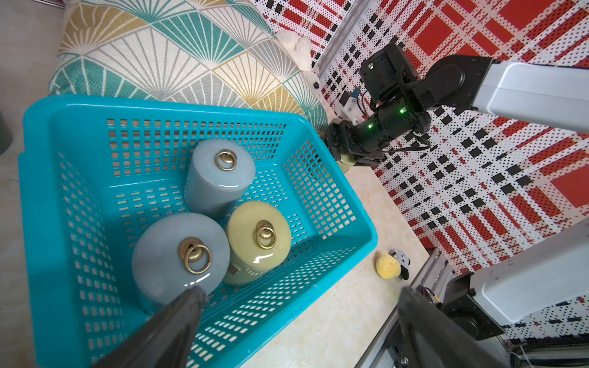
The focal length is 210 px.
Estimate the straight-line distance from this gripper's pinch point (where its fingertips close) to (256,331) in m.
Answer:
0.108

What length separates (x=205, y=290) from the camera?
18.3cm

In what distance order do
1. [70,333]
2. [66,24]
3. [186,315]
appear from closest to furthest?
[186,315] < [70,333] < [66,24]

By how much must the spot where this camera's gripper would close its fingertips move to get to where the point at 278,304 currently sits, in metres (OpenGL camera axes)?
(-0.019, -0.068, -0.118)

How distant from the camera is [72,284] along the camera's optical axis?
0.136 m

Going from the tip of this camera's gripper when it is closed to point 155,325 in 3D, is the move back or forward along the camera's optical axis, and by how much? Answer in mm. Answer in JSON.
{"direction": "back", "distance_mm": 23}

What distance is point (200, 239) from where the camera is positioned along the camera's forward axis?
19.7 cm

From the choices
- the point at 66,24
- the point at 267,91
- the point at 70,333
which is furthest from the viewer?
the point at 267,91

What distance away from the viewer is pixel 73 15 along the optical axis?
220mm

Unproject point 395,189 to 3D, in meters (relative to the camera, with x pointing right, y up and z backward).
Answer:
(0.343, -0.025, -0.719)

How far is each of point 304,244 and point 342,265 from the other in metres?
0.124

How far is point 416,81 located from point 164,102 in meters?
0.334

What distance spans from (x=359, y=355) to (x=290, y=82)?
1.456 feet

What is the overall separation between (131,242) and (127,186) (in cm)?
7.3

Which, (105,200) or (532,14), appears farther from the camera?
(532,14)

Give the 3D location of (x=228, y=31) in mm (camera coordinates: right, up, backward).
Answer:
(-100, 207, -302)

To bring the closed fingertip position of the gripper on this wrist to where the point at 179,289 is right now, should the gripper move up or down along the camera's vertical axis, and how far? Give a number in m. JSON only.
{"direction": "down", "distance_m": 0.033}

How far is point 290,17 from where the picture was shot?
2.126 ft

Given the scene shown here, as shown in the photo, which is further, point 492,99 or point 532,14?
point 532,14

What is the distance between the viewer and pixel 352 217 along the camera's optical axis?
0.359m

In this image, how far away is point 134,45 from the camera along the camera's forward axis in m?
0.220

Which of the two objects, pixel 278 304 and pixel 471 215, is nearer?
pixel 278 304

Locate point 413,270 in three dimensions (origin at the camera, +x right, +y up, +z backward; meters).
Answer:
(0.293, -0.209, -0.519)

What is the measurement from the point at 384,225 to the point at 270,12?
660 mm

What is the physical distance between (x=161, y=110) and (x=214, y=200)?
0.115 meters

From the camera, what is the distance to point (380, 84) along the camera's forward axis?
0.326m

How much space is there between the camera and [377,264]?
444 millimetres
